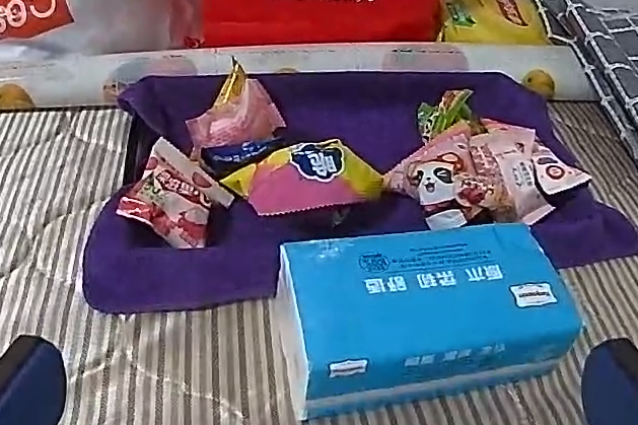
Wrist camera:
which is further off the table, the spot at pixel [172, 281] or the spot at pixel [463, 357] The spot at pixel [463, 357]
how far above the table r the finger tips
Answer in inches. ~7.9 inches
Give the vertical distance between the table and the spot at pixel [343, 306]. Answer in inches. ~2.4 inches
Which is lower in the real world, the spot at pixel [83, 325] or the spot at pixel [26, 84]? The spot at pixel [83, 325]
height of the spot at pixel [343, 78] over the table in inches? ~1.4 inches
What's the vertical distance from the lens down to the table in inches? ~12.1 inches
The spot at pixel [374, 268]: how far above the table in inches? ~2.4 inches
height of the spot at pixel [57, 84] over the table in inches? ~1.3 inches
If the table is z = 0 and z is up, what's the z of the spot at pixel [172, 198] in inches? ~1.6 inches
